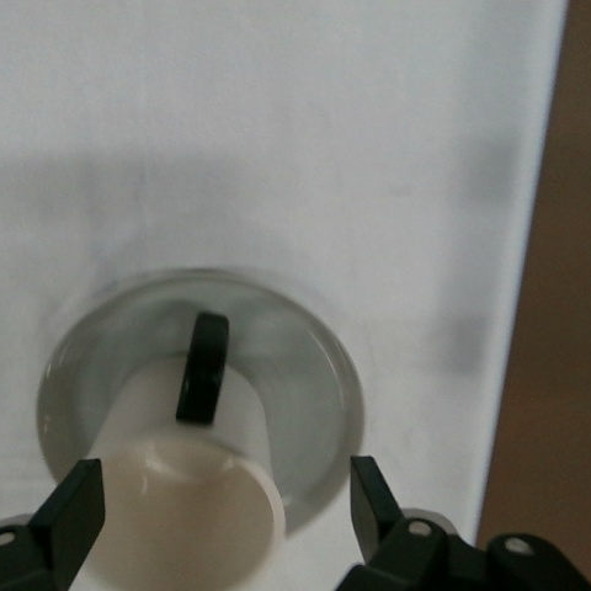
From the fingertips, the distance to the white mug at [193, 501] comes to 10.5 cm.
